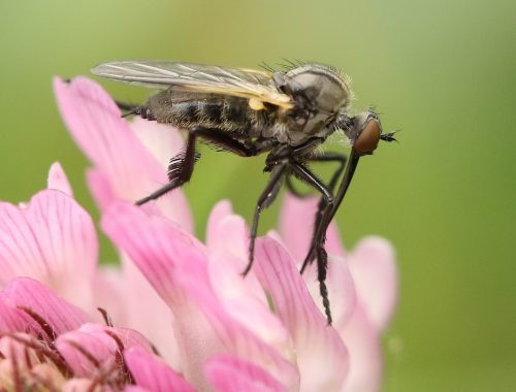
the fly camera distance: 69 millimetres
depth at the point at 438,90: 84 millimetres
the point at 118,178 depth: 71 millimetres
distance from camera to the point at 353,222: 84 millimetres
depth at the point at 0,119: 83 millimetres
